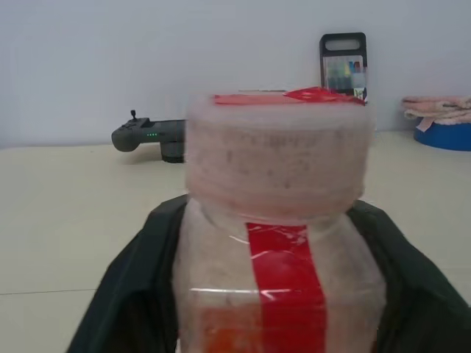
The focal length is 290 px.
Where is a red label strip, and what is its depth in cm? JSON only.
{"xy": [291, 294], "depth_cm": 6.0}
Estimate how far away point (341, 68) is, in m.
0.504
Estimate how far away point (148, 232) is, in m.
0.069
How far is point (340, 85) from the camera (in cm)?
49.8
